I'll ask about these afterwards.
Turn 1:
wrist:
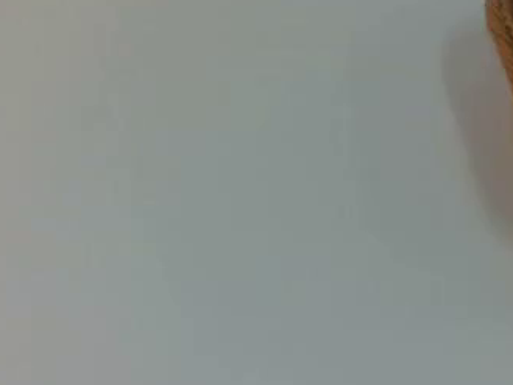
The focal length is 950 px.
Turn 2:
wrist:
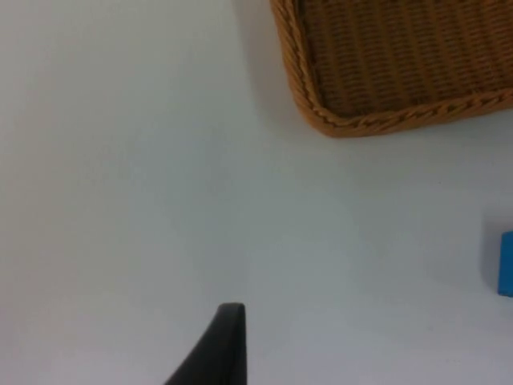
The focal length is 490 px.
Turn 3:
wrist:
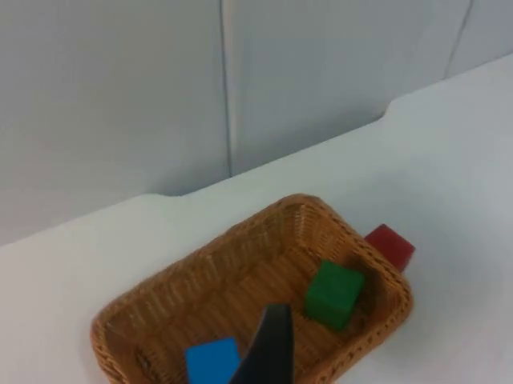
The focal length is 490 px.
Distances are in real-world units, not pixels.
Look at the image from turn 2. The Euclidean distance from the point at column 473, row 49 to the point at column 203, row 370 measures 42.1 centimetres.
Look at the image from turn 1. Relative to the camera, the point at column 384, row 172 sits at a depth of 55.6 centimetres.
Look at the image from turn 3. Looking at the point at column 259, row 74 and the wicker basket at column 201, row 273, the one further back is the point at column 259, row 74.
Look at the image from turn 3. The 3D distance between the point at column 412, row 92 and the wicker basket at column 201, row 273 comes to 49.4 centimetres.
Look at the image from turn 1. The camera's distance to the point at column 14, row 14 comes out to 69.9 centimetres.
